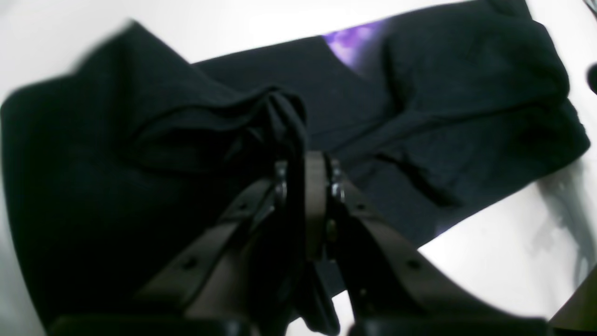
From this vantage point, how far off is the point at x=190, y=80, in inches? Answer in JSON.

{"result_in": 6.1}

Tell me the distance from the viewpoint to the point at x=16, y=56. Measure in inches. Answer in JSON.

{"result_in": 6.1}

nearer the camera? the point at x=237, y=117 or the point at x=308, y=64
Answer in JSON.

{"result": "point at x=237, y=117"}

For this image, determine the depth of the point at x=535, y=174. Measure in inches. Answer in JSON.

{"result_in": 8.7}

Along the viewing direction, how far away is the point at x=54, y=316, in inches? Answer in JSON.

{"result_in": 5.0}

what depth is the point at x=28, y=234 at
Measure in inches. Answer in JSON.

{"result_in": 5.0}

